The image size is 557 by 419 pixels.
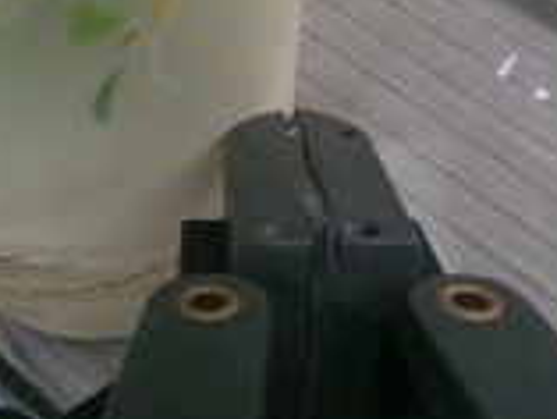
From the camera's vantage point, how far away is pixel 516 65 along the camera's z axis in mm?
189

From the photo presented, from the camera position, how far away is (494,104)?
0.608 feet

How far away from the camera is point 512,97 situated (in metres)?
0.186

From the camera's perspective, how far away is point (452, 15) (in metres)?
0.193

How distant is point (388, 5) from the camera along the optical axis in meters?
0.194

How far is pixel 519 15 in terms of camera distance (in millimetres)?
193

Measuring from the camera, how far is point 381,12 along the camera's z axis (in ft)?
0.634

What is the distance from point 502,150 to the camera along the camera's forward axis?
7.15 inches

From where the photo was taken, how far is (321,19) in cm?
19.2
